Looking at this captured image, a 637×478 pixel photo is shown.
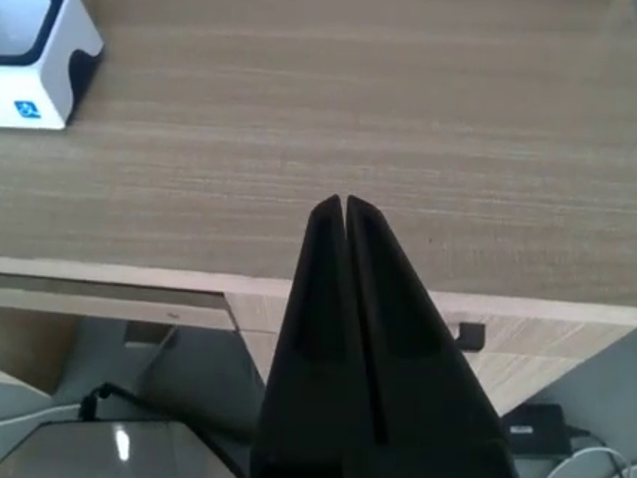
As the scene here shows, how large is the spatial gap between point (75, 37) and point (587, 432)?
1.058m

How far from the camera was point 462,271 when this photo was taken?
363 millimetres

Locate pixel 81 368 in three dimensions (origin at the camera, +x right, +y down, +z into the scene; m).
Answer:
(-0.502, 0.273, 1.003)

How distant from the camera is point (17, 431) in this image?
3.093 ft

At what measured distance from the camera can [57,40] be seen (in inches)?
15.66

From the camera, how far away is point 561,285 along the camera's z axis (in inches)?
13.98

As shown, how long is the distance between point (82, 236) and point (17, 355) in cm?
69.1

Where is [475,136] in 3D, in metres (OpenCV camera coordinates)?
(0.139, -0.091, 0.437)

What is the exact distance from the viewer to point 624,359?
1.043m

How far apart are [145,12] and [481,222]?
0.419 meters

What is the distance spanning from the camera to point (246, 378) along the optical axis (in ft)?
3.291

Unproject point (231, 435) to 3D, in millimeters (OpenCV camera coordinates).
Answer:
(-173, 387, 951)

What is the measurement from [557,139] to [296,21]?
289mm

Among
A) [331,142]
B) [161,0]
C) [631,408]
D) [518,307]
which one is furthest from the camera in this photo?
[631,408]

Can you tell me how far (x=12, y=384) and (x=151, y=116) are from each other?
84.6cm

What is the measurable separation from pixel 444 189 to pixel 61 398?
924 millimetres

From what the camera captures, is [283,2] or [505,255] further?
[283,2]

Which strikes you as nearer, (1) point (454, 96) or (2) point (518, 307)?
(2) point (518, 307)

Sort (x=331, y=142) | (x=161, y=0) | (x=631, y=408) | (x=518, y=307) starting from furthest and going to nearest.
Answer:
1. (x=631, y=408)
2. (x=161, y=0)
3. (x=331, y=142)
4. (x=518, y=307)

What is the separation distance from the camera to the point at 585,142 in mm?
432

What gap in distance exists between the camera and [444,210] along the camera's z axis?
0.394 meters

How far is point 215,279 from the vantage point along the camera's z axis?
14.12 inches

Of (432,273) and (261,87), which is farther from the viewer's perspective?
(261,87)
